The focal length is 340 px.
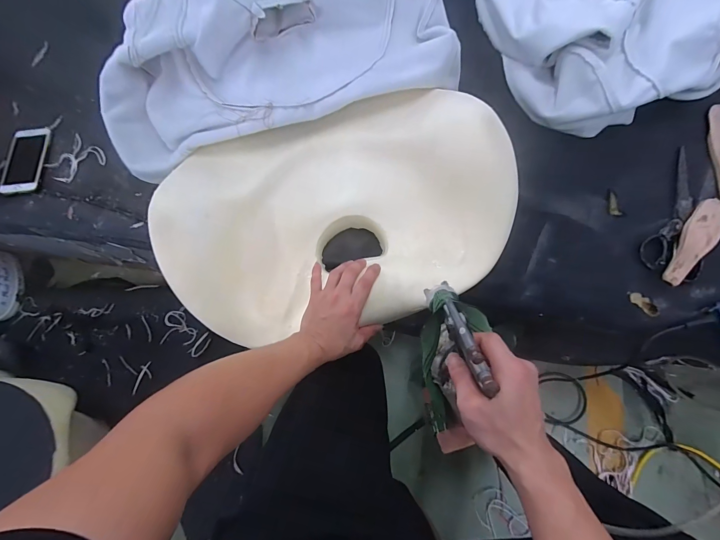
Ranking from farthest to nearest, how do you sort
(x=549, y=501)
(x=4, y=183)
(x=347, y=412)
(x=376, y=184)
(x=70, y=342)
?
(x=70, y=342) > (x=4, y=183) > (x=376, y=184) > (x=347, y=412) > (x=549, y=501)

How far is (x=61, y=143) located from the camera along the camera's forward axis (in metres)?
0.745

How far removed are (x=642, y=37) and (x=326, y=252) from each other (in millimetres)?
729

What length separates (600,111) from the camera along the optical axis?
604mm

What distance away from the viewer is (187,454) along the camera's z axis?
0.884 ft

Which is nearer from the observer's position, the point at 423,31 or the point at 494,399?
the point at 494,399

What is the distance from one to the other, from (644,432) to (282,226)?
0.964 metres

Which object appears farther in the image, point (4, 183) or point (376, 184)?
point (4, 183)

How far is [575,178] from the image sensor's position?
0.671 meters

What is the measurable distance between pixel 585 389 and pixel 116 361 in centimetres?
118.7

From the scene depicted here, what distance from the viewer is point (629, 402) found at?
2.733ft

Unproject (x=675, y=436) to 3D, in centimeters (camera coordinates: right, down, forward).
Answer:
(76.8, 40.4, 82.7)

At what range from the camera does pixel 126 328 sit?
2.948 ft

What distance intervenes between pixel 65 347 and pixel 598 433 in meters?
1.361

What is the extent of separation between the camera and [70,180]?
27.88 inches

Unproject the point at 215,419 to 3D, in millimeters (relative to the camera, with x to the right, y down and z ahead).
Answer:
(-126, 130, 296)

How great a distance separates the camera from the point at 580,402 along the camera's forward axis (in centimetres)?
83.3

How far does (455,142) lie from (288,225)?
0.307 m

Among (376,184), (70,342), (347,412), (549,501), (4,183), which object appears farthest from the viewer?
(70,342)

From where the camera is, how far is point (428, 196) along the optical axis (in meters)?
0.577

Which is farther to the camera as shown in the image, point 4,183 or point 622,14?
point 4,183

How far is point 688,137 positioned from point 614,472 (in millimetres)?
750

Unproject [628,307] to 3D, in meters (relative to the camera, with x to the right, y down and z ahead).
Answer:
(0.464, 0.064, 0.588)
